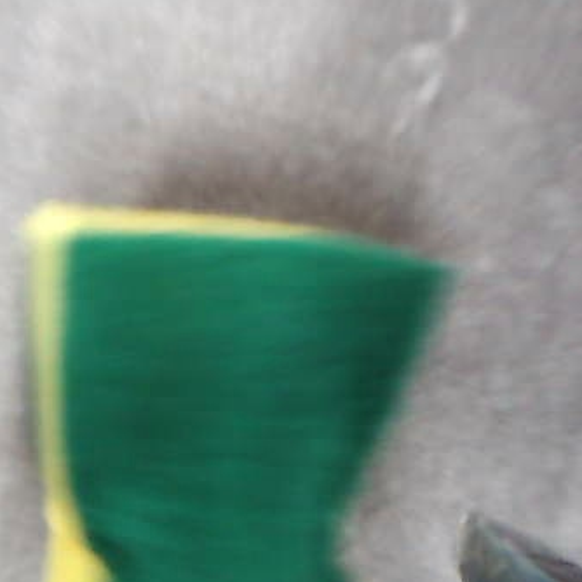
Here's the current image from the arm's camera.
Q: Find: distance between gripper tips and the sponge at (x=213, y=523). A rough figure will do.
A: 4 mm
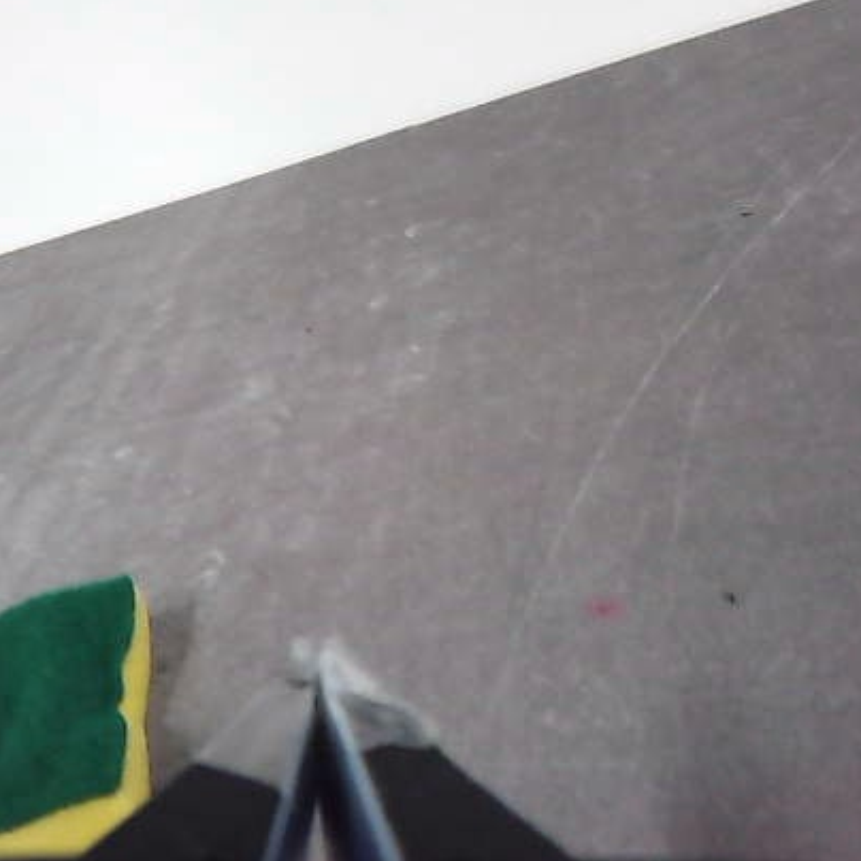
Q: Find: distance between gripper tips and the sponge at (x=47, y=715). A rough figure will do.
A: 199 mm
